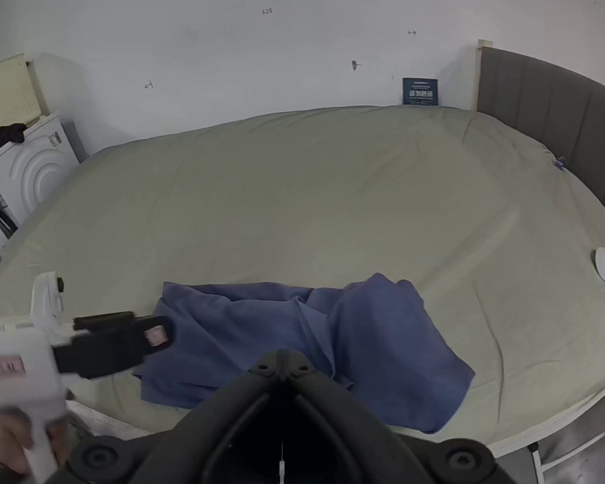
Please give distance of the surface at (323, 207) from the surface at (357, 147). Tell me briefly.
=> 29.5 centimetres
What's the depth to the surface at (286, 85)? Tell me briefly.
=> Estimated at 103.8 centimetres.
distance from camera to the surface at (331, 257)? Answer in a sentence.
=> It's about 40.3 centimetres away.
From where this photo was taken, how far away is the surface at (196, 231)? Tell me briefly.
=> Roughly 48.3 centimetres.
